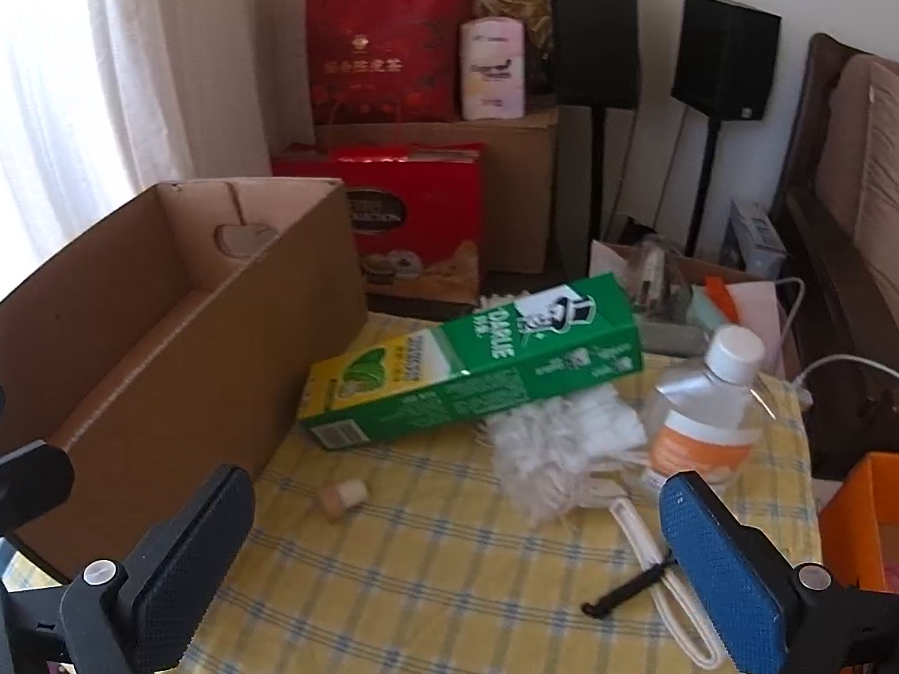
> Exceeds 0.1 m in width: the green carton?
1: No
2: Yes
1
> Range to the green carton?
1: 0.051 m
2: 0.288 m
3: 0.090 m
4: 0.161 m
2
